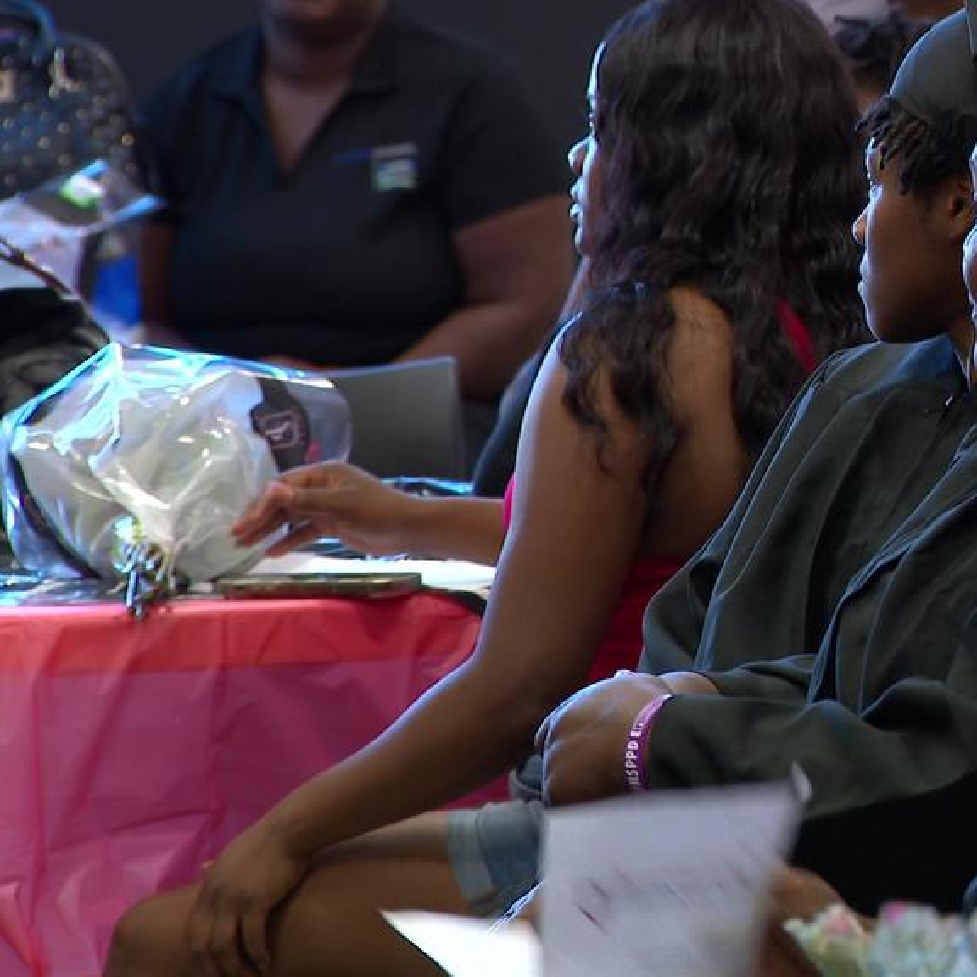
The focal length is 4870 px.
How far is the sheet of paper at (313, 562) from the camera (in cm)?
663.3
